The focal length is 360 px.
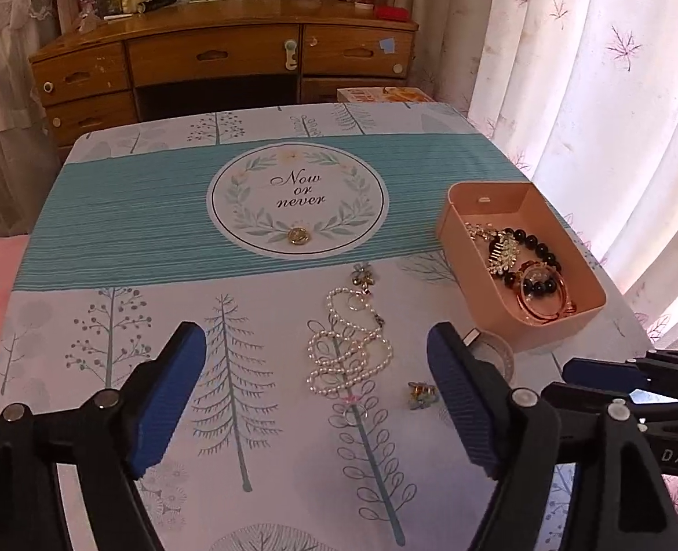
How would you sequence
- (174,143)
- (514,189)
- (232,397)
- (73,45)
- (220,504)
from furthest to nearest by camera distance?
1. (73,45)
2. (174,143)
3. (514,189)
4. (232,397)
5. (220,504)

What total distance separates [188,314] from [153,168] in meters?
0.228

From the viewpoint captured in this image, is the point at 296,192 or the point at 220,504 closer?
the point at 220,504

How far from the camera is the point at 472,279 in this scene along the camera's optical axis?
292 millimetres

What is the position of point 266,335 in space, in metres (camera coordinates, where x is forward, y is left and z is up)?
(0.269, 0.055, -0.047)

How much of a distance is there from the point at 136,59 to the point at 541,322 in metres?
1.043

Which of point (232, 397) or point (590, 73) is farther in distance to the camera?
point (590, 73)

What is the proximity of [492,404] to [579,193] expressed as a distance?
57.3cm

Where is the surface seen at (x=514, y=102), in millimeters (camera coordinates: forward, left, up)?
(573, -350, 321)

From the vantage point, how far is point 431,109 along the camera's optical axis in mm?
558

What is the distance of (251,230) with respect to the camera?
1.105ft

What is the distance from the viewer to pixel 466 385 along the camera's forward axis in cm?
8.7

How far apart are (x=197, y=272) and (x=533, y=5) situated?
2.238ft

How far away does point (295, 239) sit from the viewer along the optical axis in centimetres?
33.1

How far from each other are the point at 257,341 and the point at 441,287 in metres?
0.167

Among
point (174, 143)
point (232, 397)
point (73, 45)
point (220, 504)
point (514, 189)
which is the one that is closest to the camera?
point (220, 504)

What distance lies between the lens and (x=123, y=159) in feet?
1.293

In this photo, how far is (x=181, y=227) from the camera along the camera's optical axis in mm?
330

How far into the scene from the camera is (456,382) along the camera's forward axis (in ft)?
0.306

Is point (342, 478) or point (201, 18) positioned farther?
point (201, 18)

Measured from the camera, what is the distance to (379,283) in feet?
1.025

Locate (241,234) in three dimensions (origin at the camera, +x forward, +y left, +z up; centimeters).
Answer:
(33.2, 9.4, 3.8)

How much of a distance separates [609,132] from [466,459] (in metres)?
0.489
